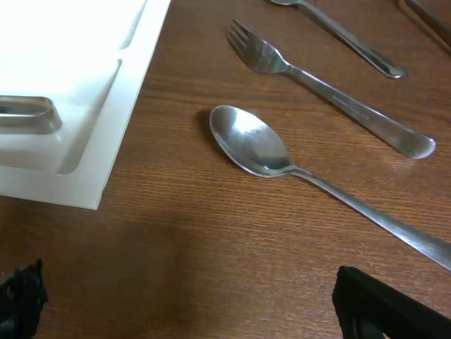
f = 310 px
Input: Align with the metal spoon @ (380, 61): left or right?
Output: right
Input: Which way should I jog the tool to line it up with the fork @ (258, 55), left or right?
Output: right
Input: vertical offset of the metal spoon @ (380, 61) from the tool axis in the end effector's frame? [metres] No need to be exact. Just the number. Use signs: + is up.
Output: +0.05
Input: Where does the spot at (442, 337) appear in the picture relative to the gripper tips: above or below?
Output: below
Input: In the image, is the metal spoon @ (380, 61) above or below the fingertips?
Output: above
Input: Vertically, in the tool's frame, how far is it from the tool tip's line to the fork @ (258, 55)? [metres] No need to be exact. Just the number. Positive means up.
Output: +0.05
